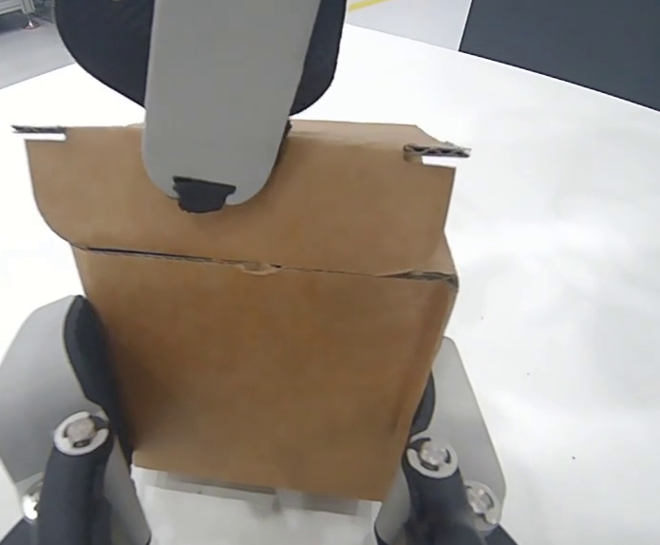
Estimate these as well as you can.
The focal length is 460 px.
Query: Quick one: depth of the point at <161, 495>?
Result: 13.4 centimeters.
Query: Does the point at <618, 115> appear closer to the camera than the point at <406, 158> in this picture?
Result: Nope.
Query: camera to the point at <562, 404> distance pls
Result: 18.0 centimeters.
